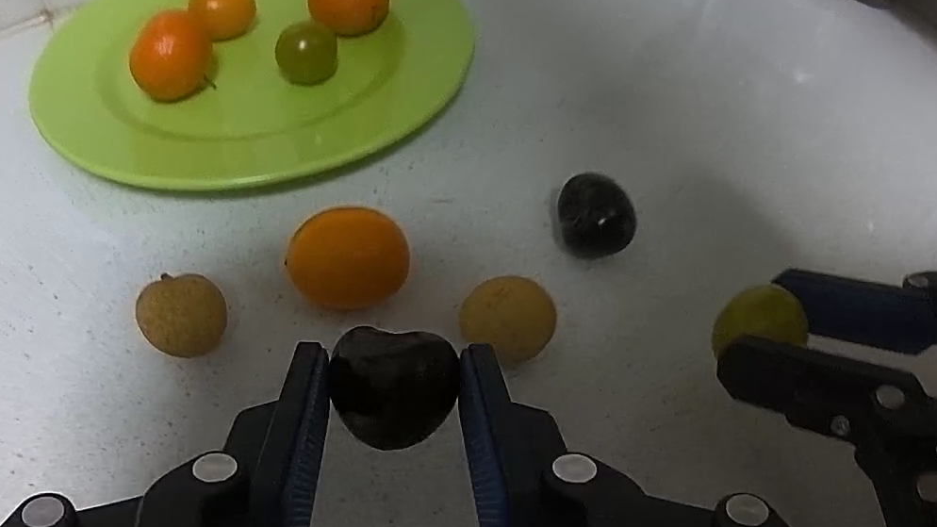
If a grayscale depth render shows close things white and distant things black, which would be blacker, the dark plum or the green fruit at (304, 51)? The green fruit
If both were identical tools, which would look smaller to this wrist camera, the dark plum or the green fruit at (304, 51)? The green fruit
